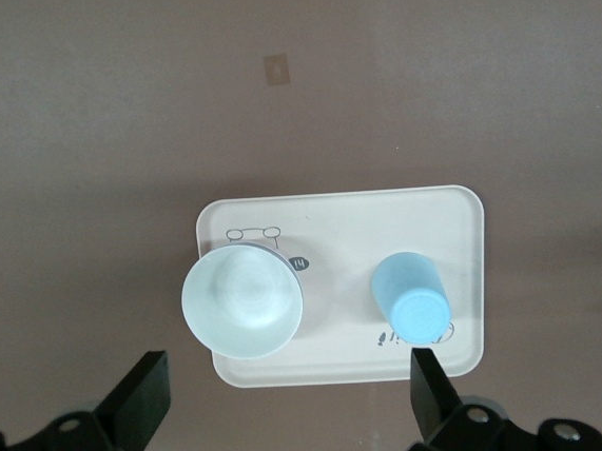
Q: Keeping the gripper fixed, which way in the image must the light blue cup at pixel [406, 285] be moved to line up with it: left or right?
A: left
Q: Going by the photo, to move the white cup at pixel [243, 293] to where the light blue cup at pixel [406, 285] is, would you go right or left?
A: right
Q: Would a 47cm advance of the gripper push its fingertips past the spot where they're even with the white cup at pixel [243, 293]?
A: yes
